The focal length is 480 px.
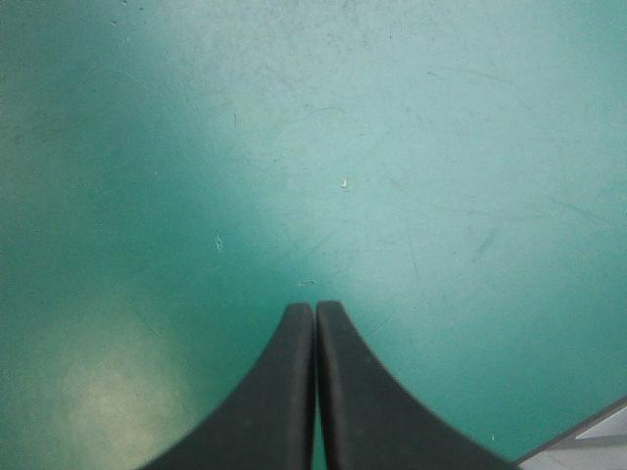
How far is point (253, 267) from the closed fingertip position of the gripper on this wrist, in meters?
0.14

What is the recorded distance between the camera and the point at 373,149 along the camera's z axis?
0.874 feet

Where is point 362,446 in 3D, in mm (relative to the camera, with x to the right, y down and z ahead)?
(7, 30, 62)

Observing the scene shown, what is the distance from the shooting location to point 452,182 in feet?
0.87

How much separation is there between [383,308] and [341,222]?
0.167 ft

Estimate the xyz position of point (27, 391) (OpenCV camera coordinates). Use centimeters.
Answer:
(-14.4, 9.3, 25.1)

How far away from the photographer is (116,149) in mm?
266

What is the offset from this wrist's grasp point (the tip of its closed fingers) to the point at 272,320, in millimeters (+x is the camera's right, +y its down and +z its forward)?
(-21, 27, 135)

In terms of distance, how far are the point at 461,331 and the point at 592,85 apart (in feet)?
0.51

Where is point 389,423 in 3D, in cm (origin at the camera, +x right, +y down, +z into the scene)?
(1.1, 3.0, 6.8)

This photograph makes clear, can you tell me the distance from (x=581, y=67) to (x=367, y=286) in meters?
0.17

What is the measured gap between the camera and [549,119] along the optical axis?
26.9 cm

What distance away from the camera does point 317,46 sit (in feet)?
0.90

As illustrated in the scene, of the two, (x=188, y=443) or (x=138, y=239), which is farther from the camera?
(x=138, y=239)

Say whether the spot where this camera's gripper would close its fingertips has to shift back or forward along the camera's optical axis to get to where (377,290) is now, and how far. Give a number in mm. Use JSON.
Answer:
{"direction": "forward", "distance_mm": 137}

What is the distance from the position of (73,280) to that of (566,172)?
0.885ft

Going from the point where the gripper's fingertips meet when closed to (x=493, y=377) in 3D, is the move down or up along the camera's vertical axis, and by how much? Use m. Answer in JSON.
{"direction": "down", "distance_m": 0.055}

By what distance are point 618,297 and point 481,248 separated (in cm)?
7.5

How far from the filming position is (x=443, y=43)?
0.27 metres

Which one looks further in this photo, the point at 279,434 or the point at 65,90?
the point at 65,90

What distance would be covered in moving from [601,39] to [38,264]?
33.1 centimetres

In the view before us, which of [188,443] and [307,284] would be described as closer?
[188,443]

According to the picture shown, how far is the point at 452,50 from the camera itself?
0.896ft

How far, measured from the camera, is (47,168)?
264 millimetres

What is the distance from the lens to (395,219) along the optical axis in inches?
10.30
